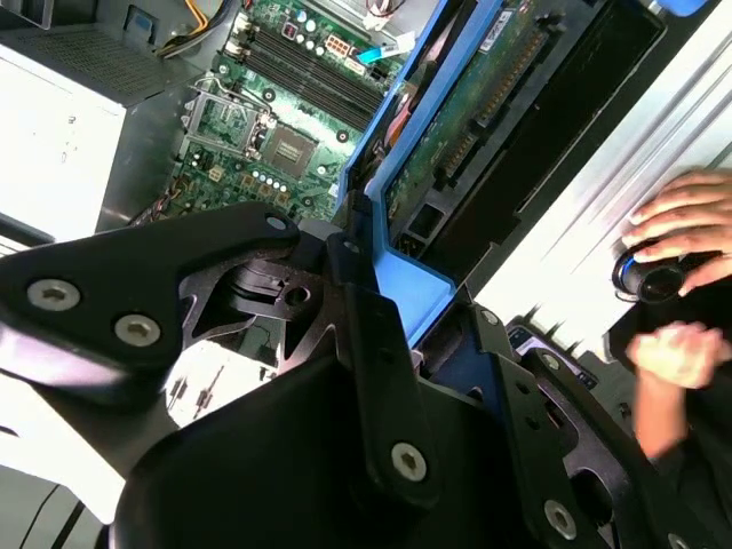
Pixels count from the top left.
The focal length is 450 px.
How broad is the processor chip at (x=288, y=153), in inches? 1.6in
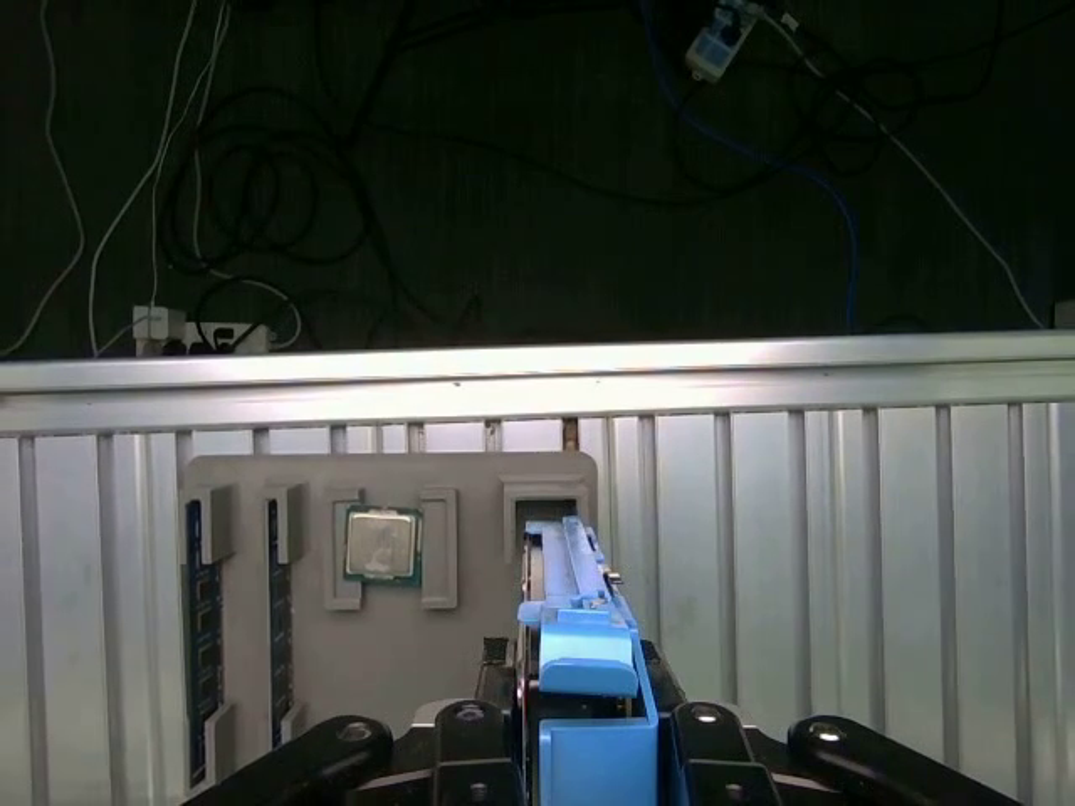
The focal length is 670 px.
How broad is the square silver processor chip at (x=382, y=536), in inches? 1.4in
